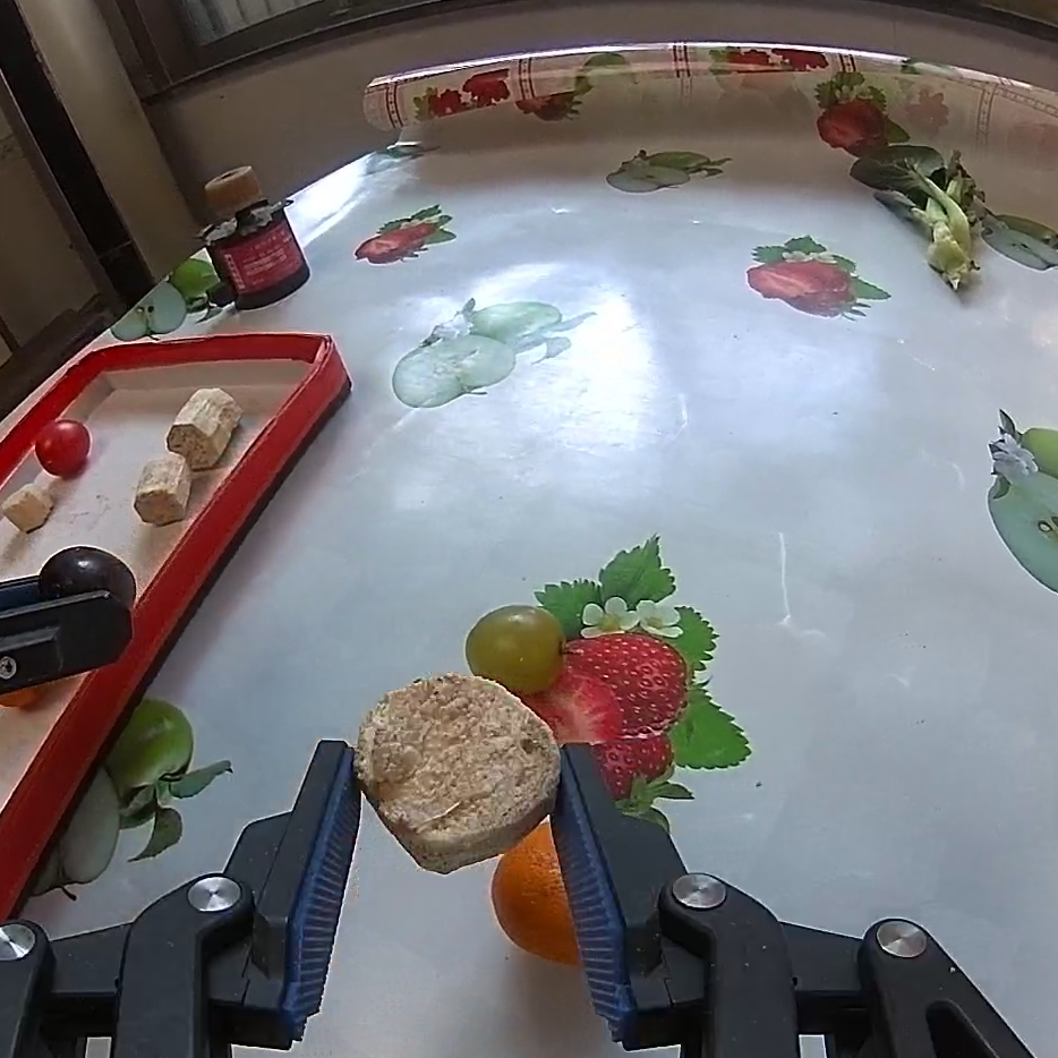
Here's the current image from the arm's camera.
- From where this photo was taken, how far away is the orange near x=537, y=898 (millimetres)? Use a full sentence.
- The orange near x=537, y=898 has a depth from the camera of 138 mm.
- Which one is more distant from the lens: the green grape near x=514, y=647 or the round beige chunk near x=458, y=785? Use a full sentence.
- Depth comparison of the green grape near x=514, y=647 and the round beige chunk near x=458, y=785: the farther is the green grape.
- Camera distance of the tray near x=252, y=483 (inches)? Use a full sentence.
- The tray near x=252, y=483 lies at roughly 10.6 in from the camera.
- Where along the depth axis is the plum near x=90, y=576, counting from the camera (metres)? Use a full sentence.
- The distance from the camera to the plum near x=90, y=576 is 0.169 m.
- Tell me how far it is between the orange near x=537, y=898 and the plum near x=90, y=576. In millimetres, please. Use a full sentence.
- distance from the orange near x=537, y=898 to the plum near x=90, y=576 is roughly 138 mm
